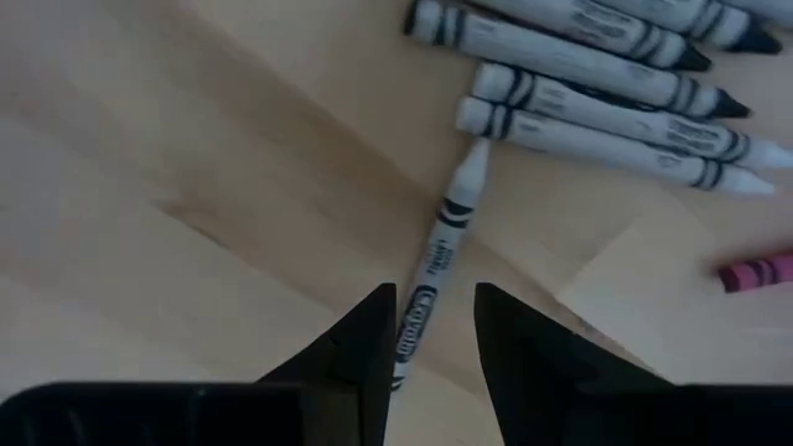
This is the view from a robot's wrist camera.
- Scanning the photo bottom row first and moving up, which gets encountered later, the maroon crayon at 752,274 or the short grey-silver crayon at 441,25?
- the short grey-silver crayon
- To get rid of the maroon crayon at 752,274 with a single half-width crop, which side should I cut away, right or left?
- right
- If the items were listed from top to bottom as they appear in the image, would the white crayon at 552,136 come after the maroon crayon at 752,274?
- no
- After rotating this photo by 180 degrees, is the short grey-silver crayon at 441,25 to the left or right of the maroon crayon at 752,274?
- right
